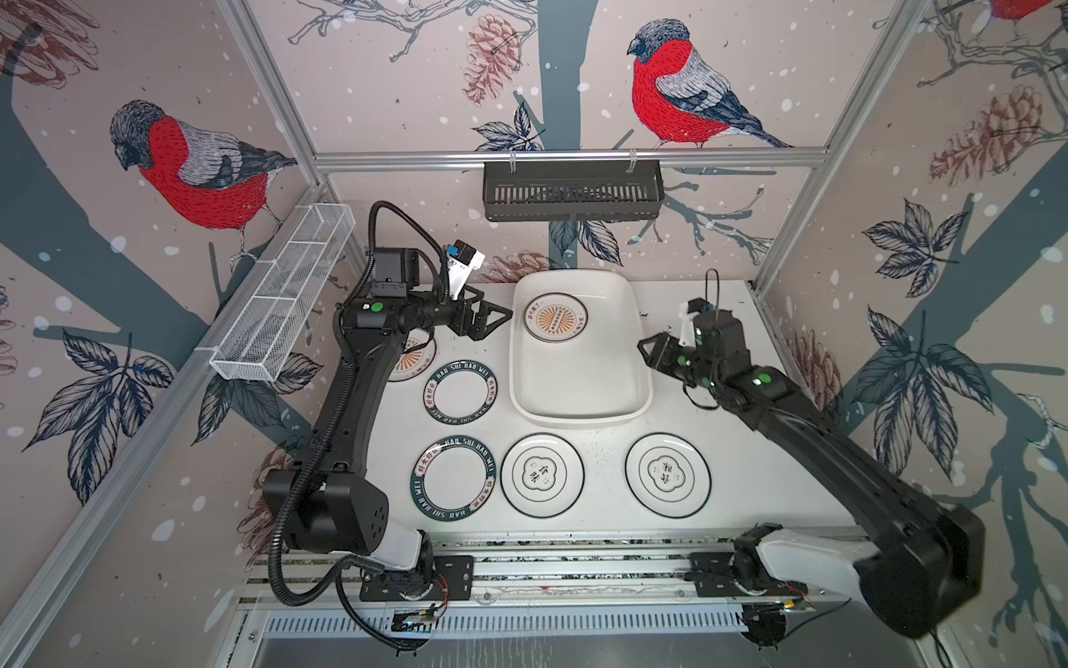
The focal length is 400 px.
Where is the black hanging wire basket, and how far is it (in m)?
(514, 191), 0.956 m
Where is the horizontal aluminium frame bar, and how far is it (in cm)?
(328, 161), 93.5 cm
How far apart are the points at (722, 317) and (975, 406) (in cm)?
41.9
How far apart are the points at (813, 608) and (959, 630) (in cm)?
25.5
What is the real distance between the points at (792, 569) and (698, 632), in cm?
23.4
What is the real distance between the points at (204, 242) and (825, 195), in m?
1.314
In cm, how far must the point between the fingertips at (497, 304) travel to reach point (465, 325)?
10.6
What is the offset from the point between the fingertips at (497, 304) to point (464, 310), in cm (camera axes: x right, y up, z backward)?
-3.9, -1.5, 10.2
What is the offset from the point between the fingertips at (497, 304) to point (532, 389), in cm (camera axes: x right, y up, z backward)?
5.7, -20.1, -24.4
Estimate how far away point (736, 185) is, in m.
1.026
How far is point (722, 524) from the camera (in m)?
0.806
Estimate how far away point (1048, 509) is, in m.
0.542
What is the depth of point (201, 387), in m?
0.617
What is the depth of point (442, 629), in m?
0.708
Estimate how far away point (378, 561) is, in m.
0.562
